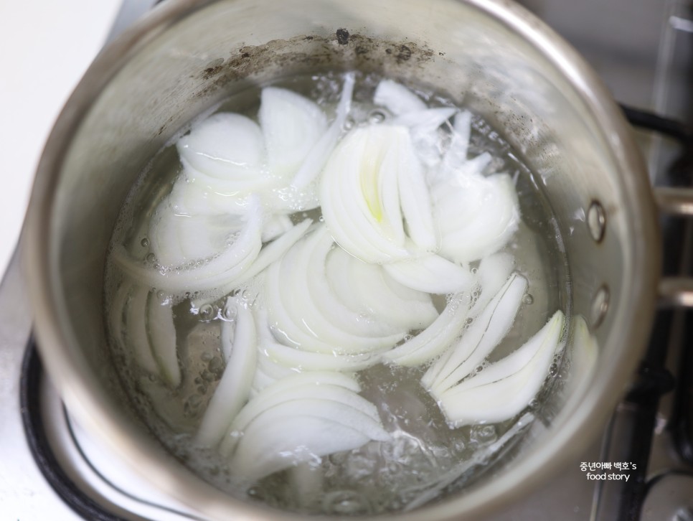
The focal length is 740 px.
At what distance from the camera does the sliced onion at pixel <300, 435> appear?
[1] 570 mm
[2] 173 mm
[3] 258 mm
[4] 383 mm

[3] 258 mm

